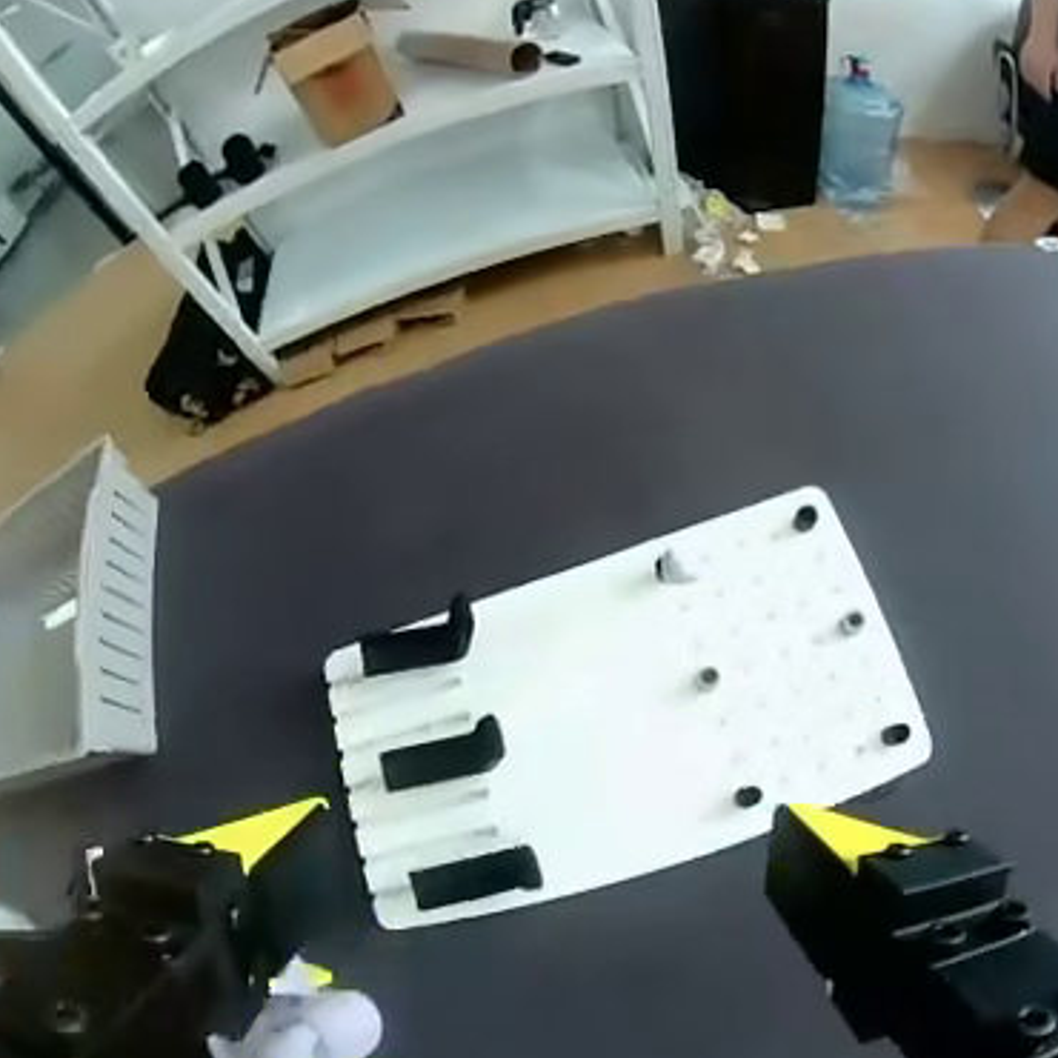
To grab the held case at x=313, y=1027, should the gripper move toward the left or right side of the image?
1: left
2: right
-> 1
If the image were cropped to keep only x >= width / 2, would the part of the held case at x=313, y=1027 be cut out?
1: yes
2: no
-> 1
